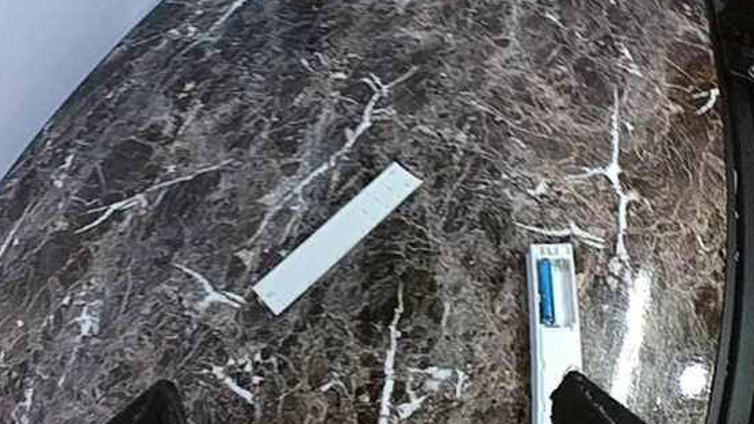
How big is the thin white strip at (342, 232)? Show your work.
True size ≈ 14.7 cm
Endpoints: (265, 301), (409, 174)
Size in the image = sqrt((409 - 265)^2 + (301 - 174)^2) = 192 px
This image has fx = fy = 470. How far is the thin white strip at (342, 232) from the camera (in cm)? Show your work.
Depth = focal length * true size / size in the image = 470 * 14.7 / 192 = 36.0 cm
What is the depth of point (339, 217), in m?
0.351
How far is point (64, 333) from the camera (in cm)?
31.8
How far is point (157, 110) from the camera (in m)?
0.457
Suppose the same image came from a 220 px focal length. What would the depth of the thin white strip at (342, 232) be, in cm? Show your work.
Depth = focal length * true size / size in the image = 220 * 14.7 / 192 = 16.8 cm
